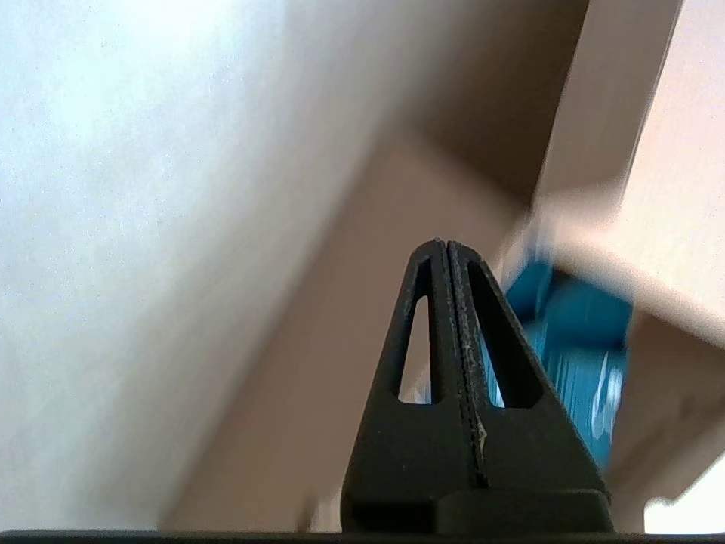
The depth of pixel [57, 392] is 10.1 inches.
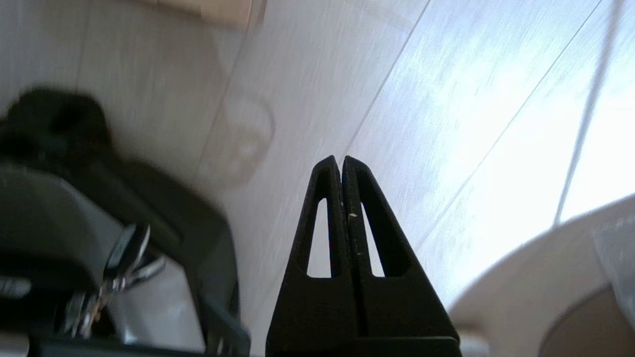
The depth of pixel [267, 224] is 25.5 inches.
